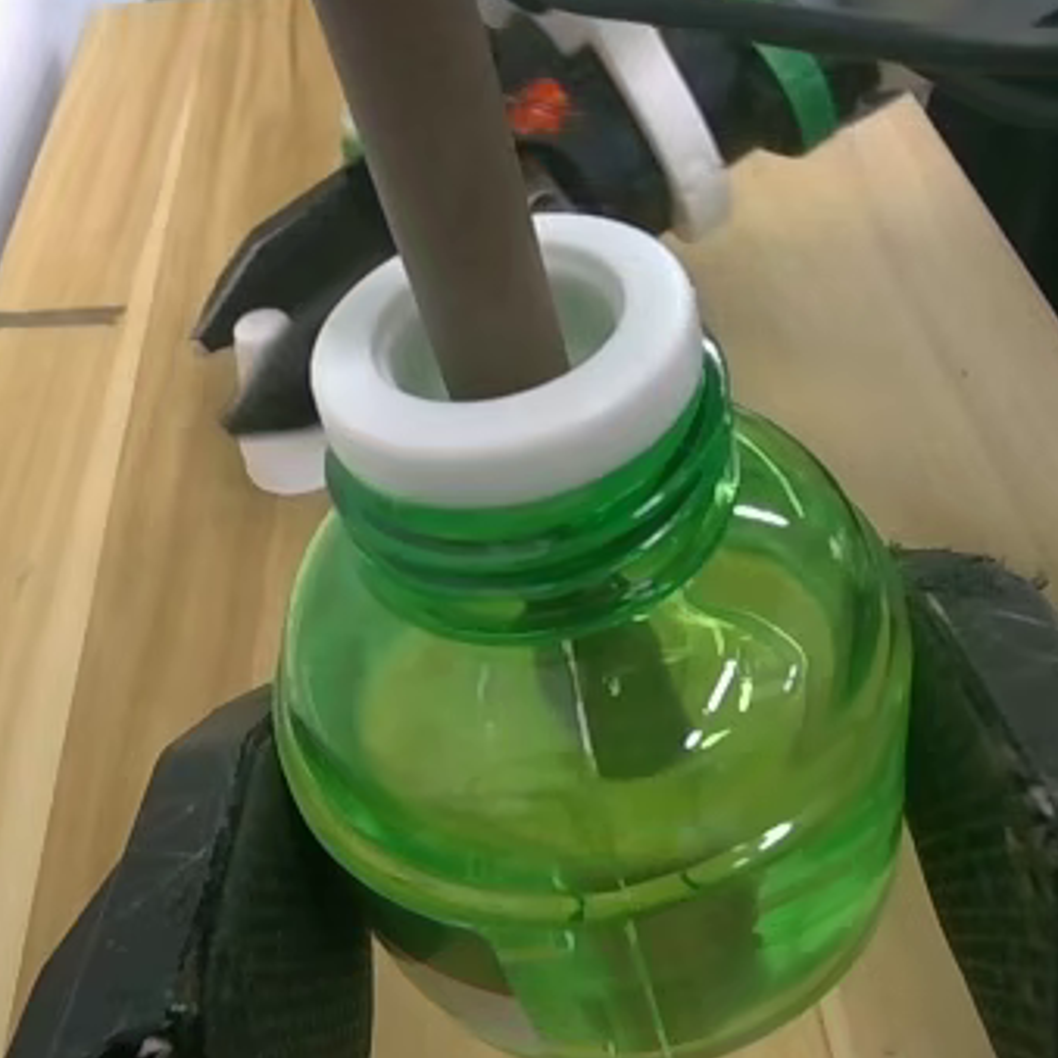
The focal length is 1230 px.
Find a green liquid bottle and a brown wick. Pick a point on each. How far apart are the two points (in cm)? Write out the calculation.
Green liquid bottle: at (582, 766), depth ≈ 7.3 cm
Brown wick: at (429, 110), depth ≈ 6.3 cm
Gap in the image plane ≈ 3.6 cm
Depth gap = 7.3 - 6.3 = 1.0 cm
Total distance = √(gap in the image plane² + depth gap²) = √(3.6² + 1.0²) = 3.7 cm
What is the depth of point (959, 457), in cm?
28.6
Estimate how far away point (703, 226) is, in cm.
25.4
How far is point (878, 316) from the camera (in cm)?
32.4
